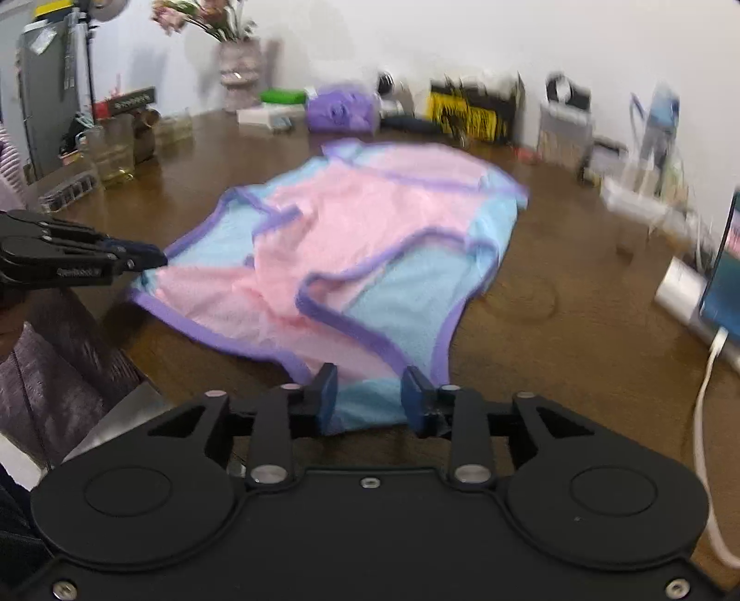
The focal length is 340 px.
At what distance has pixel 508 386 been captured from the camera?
0.618 feet

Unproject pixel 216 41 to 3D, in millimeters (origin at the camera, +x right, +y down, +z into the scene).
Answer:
(-578, -926, 945)

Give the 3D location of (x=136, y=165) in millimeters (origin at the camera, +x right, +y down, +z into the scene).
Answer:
(-437, -233, 505)

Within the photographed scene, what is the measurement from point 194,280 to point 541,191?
472 mm

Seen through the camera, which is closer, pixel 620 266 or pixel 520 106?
pixel 620 266

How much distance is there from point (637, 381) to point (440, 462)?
16.1 centimetres

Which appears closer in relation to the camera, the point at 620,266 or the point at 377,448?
the point at 377,448

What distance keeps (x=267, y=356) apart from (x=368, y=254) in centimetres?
13.0

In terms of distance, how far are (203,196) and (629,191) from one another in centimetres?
62.8

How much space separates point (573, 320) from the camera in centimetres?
23.6

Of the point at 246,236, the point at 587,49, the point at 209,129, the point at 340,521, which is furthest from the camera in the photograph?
the point at 209,129

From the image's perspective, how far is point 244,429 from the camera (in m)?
0.08

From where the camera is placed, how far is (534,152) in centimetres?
64.7

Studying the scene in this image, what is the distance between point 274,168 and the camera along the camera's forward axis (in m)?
0.46

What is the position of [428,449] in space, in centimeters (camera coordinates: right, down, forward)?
(2.8, 7.8, 15.7)

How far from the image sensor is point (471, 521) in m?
0.04

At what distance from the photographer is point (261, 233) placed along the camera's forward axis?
11.56 inches

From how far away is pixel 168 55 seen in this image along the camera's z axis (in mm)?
1087

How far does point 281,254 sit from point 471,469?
24.0 cm

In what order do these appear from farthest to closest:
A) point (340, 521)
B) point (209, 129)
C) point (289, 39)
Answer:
point (289, 39) → point (209, 129) → point (340, 521)

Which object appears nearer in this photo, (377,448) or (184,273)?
(377,448)

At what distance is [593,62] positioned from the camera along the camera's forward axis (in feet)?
1.63

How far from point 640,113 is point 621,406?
688 mm
